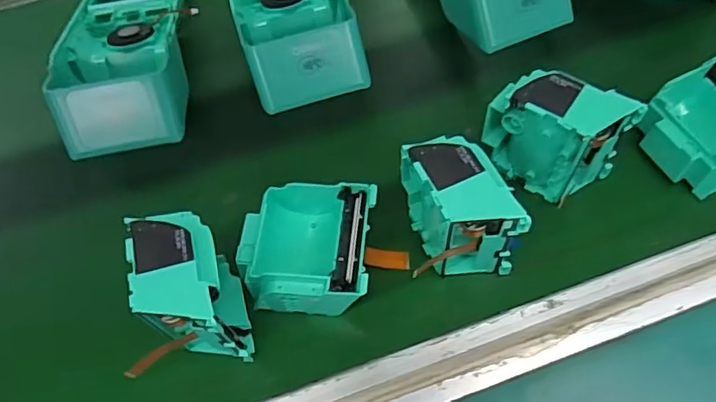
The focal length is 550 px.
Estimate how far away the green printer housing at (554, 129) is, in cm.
35.4
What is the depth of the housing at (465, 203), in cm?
33.4
